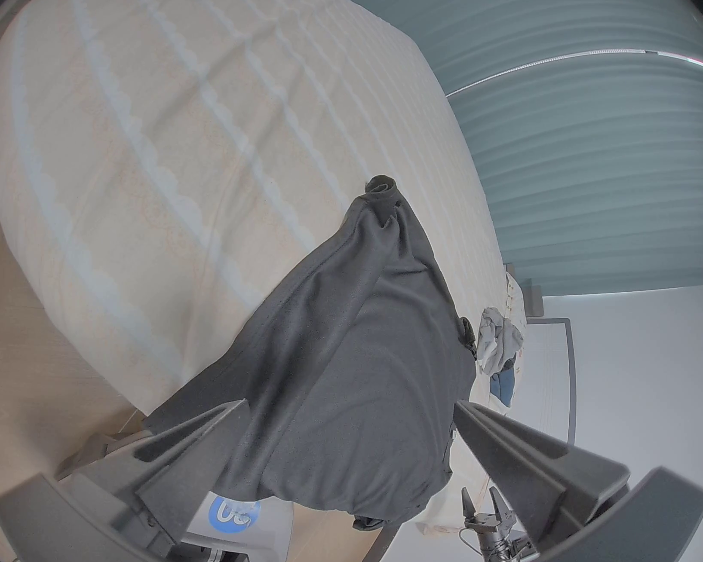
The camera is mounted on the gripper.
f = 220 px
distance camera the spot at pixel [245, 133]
I'd estimate 0.167 meters.

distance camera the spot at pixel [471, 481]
I'd estimate 0.607 meters.

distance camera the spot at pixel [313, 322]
I'd estimate 0.182 meters.

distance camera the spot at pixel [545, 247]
I'd estimate 1.361 meters.

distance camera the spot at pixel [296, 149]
I'd estimate 0.208 meters.

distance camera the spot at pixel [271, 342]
I'd estimate 0.161 meters.

